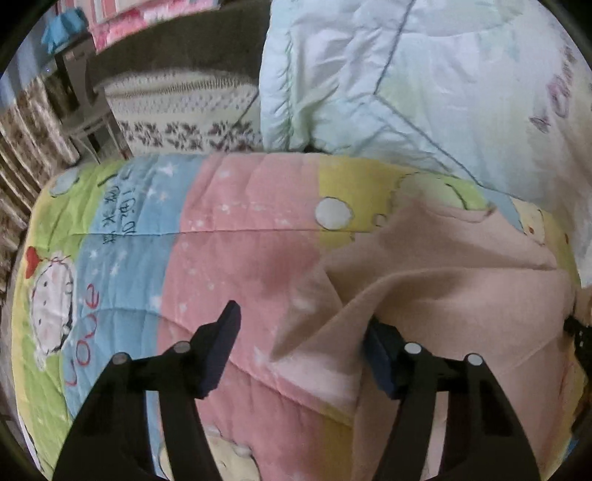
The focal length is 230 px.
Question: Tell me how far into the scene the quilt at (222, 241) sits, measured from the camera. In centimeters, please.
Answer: Approx. 16 centimeters

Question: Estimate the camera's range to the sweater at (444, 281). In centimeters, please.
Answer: Approx. 13 centimeters

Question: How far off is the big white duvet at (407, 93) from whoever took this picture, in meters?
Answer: Approx. 0.27 meters

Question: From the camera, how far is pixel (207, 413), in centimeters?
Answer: Approx. 11 centimeters

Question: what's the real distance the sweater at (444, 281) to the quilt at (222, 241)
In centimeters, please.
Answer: Approx. 16 centimeters

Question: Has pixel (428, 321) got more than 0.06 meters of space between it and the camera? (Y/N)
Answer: Y

